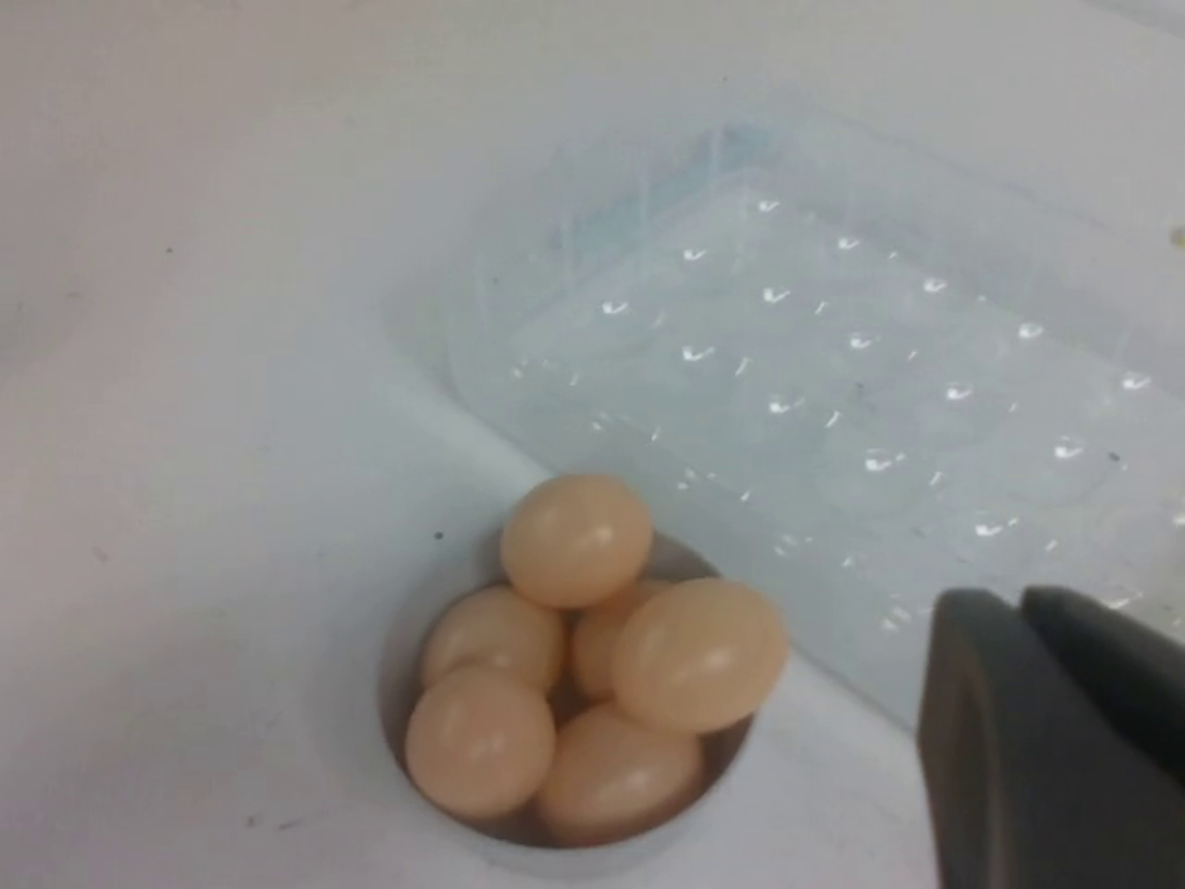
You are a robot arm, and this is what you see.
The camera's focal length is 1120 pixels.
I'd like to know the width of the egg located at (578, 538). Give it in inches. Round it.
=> roughly 2 in
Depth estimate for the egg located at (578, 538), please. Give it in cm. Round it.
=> roughly 34 cm
